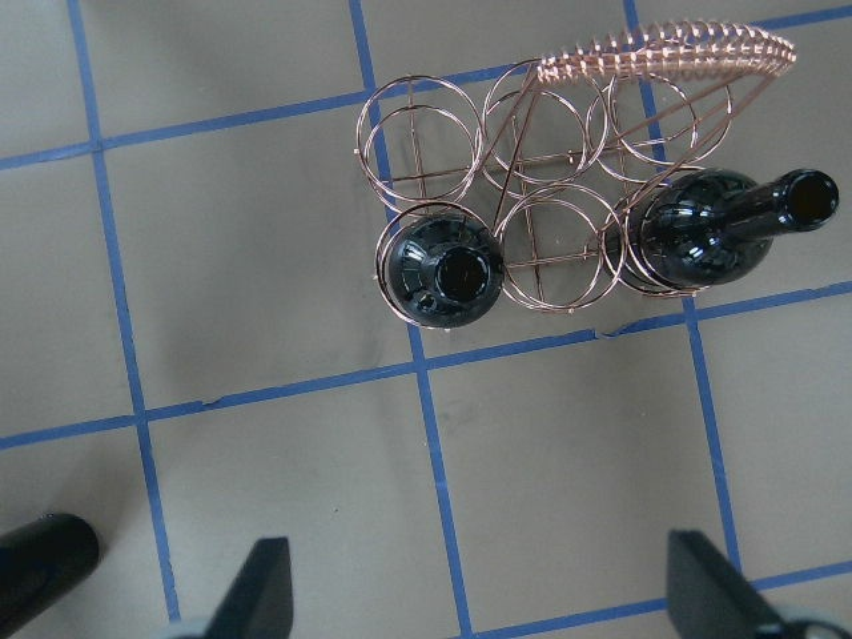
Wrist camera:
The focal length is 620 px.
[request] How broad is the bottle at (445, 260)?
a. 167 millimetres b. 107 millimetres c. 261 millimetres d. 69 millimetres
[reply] d
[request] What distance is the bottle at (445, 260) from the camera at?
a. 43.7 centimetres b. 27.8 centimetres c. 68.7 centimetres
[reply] b
